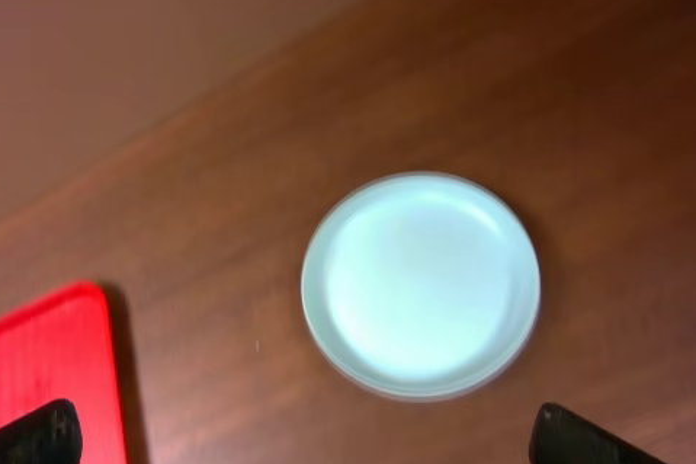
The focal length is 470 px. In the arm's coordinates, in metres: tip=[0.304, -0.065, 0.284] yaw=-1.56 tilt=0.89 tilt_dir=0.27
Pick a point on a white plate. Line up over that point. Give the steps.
White plate: at (420, 265)
Spot straight below the gripper: (424, 451)
Gap right in the image ≈ 0.011 m
Gap up in the image ≈ 0.144 m
Image right, in the arm's axes = (cos(yaw), sin(yaw)) = (cos(-1.56), sin(-1.56)) = (0.011, -1.000)
Image up, in the arm's axes = (-sin(yaw), cos(yaw)) = (1.000, 0.011)
Move = gap right × image right + gap up × image up = 0.011 × (0.011, -1.000) + 0.144 × (1.000, 0.011) = (0.144, -0.009) m
Target = tip + move = (0.304, -0.065) + (0.144, -0.009) = (0.448, -0.074) m
Length of the move = √(0.144² + (-0.009)²) = 0.144 m
Lined up before the move (within 0.02 m)? 0.144 ≥ 0.02, so no
